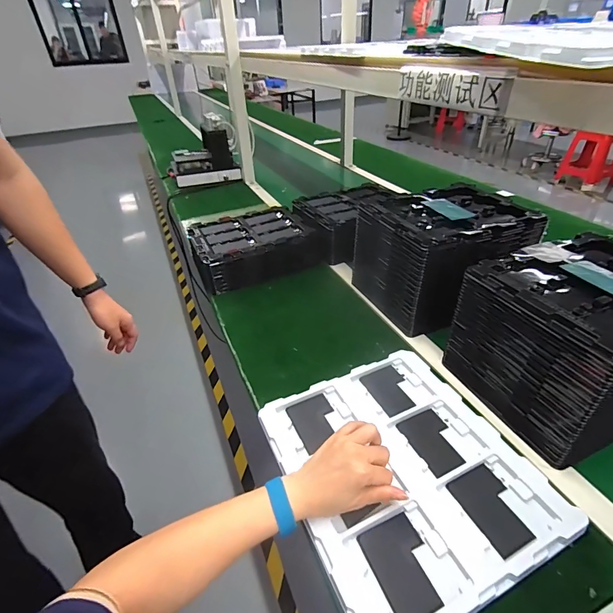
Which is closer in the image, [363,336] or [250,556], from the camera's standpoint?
[363,336]

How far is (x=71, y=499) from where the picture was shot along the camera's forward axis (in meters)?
0.751

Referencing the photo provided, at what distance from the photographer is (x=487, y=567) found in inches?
14.75

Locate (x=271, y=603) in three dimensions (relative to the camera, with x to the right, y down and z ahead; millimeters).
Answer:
(-91, 766, 939)

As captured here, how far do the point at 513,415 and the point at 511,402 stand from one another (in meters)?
0.021

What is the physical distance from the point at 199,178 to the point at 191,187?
60mm

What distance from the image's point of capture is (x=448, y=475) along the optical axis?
1.487 ft

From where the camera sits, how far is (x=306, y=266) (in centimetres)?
89.1

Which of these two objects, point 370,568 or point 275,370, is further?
point 275,370

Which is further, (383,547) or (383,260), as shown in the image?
(383,260)

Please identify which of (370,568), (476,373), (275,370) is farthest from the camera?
(275,370)

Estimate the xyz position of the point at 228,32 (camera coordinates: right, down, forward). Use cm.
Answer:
(-25.0, -88.0, 117.2)

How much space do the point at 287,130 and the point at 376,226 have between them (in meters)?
1.508

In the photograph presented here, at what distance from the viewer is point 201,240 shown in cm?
85.6

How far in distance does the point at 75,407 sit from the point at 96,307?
191 millimetres

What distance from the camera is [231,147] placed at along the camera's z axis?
1.404 metres

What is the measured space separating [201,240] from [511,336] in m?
0.665

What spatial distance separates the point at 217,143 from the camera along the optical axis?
1399 mm

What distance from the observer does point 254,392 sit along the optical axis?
0.587 metres

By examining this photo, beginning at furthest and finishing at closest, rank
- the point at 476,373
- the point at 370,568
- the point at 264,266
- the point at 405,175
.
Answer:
the point at 405,175 > the point at 264,266 > the point at 476,373 > the point at 370,568

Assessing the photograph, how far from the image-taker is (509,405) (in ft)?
1.674

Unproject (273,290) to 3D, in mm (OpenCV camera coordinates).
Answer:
(-76, -36, 834)

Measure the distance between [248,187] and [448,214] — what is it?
2.994ft
